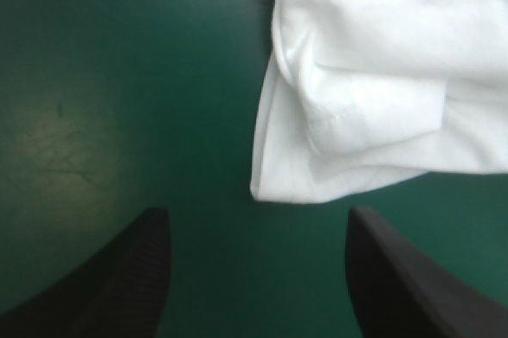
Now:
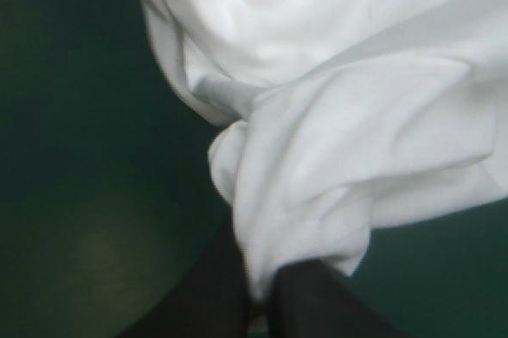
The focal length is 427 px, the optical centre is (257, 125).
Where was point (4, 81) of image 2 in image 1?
out of view
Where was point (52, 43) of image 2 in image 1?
out of view
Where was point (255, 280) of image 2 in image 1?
moved
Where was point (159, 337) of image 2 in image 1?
on the gripper
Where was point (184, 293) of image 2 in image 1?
on the gripper
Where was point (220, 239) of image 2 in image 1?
on the gripper
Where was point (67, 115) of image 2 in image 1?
out of view
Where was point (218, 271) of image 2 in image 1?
on the gripper
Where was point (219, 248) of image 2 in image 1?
on the gripper
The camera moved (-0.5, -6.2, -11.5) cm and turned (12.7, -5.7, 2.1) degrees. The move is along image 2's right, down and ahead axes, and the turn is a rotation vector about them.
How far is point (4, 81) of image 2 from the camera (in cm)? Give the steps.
In image 1: out of view, so can't triangulate
Depth by eye ≈ 28.1 cm
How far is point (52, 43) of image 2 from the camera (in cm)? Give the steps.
In image 1: out of view, so can't triangulate
Depth by eye ≈ 27.7 cm
